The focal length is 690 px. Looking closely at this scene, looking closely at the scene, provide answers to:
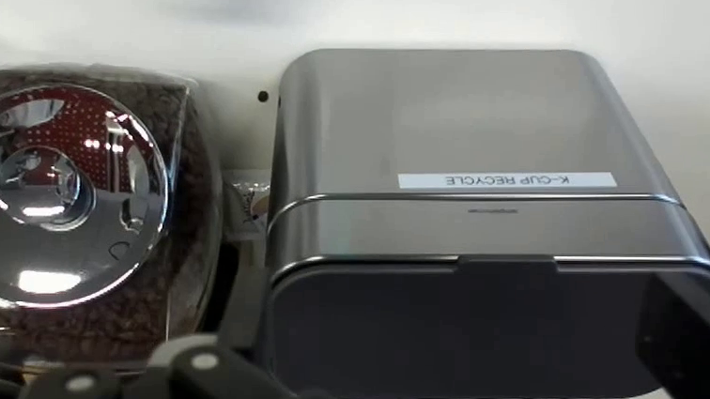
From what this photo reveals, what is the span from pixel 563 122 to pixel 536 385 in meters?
0.16

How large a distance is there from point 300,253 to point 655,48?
32.2cm

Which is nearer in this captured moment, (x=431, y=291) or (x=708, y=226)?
(x=431, y=291)

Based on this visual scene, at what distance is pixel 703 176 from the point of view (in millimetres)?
588

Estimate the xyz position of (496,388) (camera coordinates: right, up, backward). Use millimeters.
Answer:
(81, -110, -400)

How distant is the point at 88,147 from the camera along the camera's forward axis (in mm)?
386

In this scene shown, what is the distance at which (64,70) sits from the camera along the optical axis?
0.48m

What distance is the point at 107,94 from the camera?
1.342ft

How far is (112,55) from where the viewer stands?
1.621 ft

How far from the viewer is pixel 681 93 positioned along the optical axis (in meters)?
0.53

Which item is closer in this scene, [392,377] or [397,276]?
[397,276]

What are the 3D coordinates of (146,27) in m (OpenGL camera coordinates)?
(-0.147, 0.120, -0.482)

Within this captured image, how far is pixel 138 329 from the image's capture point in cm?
42.5

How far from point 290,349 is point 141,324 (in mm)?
113

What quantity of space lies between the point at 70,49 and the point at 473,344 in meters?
0.35

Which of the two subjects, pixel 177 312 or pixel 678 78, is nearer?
pixel 177 312

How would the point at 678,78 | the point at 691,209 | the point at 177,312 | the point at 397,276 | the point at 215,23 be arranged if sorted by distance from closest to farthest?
1. the point at 397,276
2. the point at 177,312
3. the point at 215,23
4. the point at 678,78
5. the point at 691,209

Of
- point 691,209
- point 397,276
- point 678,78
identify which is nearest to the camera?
point 397,276

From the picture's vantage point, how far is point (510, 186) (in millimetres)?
380

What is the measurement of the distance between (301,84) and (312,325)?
0.603ft

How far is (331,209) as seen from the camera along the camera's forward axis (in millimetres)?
363

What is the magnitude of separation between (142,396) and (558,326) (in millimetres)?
291

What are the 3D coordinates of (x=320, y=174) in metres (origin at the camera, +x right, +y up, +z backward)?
(-0.020, 0.014, -0.387)
